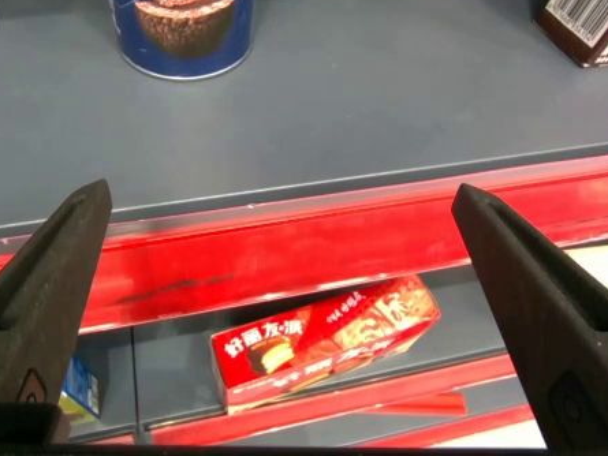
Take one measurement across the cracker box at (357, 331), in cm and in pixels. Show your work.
Real size ≈ 23.0 cm
Opposite edges: (218, 375), (437, 306)
Size in pixels = √((437 − 218)² + (375 − 306)²) = 230 px
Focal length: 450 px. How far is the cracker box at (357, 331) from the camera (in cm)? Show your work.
Depth = focal length × real size ÷ size in pixels = 450 × 23.0 ÷ 230 = 45.0 cm
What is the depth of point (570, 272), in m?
0.087
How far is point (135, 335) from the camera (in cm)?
54.9
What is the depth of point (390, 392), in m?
0.526
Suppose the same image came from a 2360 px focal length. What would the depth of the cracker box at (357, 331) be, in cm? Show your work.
Depth = focal length × real size ÷ size in pixels = 2360 × 23.0 ÷ 230 = 236.0 cm
